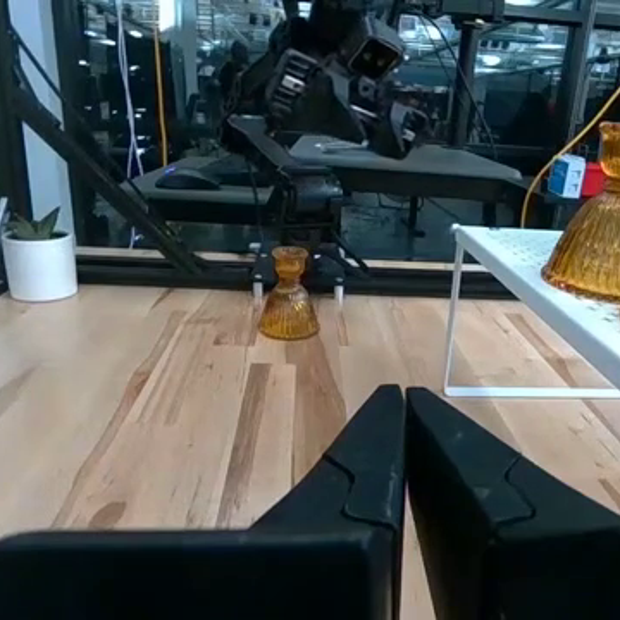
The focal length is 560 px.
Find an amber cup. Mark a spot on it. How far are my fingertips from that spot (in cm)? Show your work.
Where the fingertips would meet: at (416, 405), depth ≈ 10.9 cm
Amber cup: at (288, 319), depth ≈ 60.8 cm
Ahead = object depth - fingertip depth = 60.8 - 10.9 = 49.9 cm
Right of the fingertips ≈ -9.0 cm
Down from the fingertips ≈ -0.8 cm
Distance = sqrt(ahead^2 + right^2 + down^2) = sqrt(49.9^2 + (-9.0)^2 + (-0.8)^2) = 50.7 cm
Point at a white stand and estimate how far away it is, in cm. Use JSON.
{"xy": [551, 390], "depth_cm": 52.7}
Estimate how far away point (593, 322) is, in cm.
26.3
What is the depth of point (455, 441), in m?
0.08
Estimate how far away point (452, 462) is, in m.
0.07
